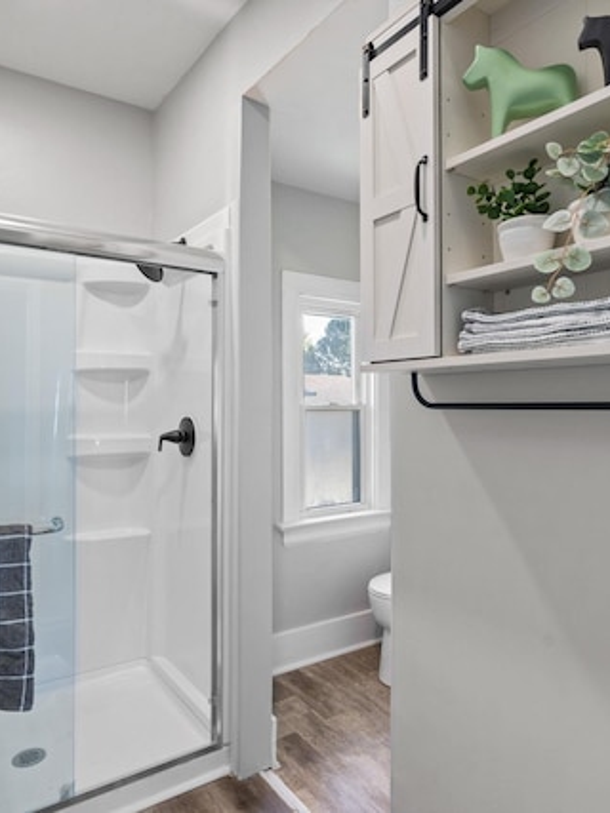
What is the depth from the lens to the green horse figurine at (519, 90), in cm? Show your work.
Opposite edges: (490, 118), (577, 77)
Physical size across the line of sight ~ 16.3 cm
Apparent size = sqrt((577 - 490)**2 + (118 - 77)**2) = 96 px
Focal length ~ 560 px
Distance from the camera = focal length * physical size / apparent size = 560 * 16.3 / 96 = 95.1 cm
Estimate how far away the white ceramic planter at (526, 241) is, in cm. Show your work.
Opposite edges: (498, 247), (555, 235)
Physical size across the line of sight ~ 9.6 cm
Apparent size = sqrt((555 - 498)**2 + (247 - 235)**2) = 58 px
Distance from the camera = focal length * physical size / apparent size = 560 * 9.6 / 58 = 92.7 cm
